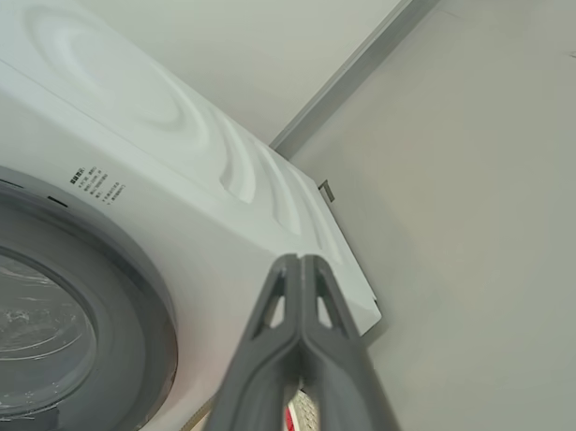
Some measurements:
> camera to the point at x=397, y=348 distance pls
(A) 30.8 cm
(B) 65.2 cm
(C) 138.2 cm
B
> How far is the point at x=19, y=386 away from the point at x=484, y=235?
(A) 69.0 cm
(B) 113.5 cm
A
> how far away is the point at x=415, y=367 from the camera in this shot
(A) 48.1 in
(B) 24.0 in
B
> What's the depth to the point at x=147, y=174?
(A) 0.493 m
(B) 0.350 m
A
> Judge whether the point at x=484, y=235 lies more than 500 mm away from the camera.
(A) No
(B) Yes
B
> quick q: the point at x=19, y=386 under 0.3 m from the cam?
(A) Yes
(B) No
B
